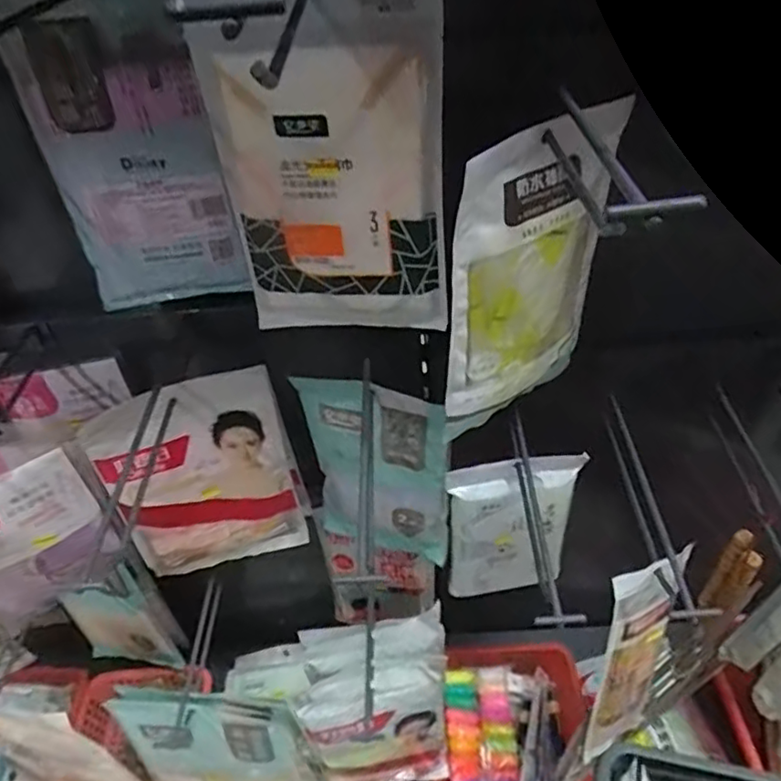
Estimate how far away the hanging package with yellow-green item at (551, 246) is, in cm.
50.7
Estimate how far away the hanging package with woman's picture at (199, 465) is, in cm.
68.0
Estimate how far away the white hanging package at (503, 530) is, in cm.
72.2
